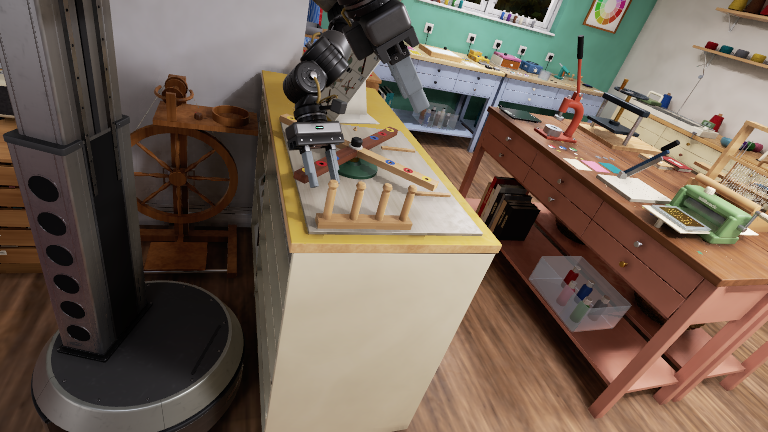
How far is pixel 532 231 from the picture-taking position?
2574 millimetres

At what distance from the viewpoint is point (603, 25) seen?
420.7 centimetres

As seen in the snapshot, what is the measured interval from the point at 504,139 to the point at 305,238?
5.742 ft

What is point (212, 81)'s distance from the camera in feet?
5.576

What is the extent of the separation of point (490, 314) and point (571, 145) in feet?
3.241

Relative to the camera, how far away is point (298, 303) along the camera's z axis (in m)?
0.902

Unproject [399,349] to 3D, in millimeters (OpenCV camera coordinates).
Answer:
(44, 378, 1125)

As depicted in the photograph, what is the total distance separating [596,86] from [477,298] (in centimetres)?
376.2

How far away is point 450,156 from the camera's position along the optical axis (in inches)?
148.24

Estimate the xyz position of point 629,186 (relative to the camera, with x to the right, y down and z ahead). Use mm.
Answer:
(1060, -127, 1717)

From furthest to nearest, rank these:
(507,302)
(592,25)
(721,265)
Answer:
(592,25)
(507,302)
(721,265)

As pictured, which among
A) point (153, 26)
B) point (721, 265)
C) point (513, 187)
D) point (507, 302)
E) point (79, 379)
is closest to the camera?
point (79, 379)

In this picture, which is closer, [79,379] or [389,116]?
[79,379]

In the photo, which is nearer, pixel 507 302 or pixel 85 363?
pixel 85 363

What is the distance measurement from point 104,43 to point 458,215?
34.36 inches

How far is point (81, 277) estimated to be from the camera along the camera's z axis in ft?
3.136

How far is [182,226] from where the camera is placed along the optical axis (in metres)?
1.874

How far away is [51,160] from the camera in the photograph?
0.791 metres

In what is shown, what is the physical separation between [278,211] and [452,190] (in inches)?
21.61

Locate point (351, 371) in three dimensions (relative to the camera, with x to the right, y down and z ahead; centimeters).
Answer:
(-9.1, 43.8, 111.9)

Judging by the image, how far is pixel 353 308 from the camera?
0.966 m

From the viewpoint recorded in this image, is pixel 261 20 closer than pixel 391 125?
No

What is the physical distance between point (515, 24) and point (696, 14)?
1.752 metres
